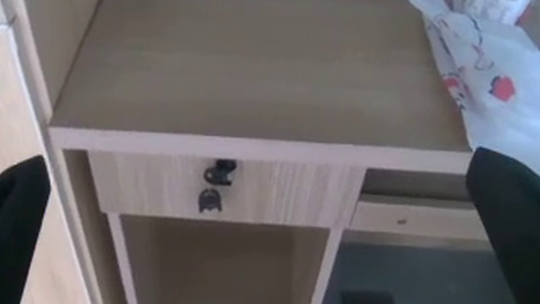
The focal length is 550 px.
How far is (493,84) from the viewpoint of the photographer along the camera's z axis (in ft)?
1.570

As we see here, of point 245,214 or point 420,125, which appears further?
point 245,214

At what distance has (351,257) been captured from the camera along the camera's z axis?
1173 millimetres

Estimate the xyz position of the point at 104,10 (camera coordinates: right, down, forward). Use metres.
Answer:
(-0.191, -0.161, 0.629)

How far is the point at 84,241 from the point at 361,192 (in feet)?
1.037

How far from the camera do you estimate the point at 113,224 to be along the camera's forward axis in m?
0.624

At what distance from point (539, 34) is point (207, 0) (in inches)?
13.79

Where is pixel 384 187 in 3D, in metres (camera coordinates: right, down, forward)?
(0.118, 0.038, 0.596)

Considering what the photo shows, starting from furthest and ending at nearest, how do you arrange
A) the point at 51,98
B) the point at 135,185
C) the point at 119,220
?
the point at 119,220, the point at 135,185, the point at 51,98

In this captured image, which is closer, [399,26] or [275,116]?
[275,116]

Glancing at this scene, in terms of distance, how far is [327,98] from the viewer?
55.5 centimetres

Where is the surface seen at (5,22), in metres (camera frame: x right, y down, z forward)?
(-0.205, -0.101, 0.415)

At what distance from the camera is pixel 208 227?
106.5 centimetres

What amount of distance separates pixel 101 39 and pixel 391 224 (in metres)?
0.372

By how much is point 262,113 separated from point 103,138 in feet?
0.495

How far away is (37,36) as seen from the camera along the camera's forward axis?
456mm

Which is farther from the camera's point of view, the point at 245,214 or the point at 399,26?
the point at 399,26

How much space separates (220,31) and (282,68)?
9.0cm

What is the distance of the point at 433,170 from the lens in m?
0.528

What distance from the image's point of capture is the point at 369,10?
671 mm

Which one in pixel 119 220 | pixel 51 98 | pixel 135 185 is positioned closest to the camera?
pixel 51 98

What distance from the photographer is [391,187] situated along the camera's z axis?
596 mm

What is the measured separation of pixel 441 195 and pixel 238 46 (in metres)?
0.265
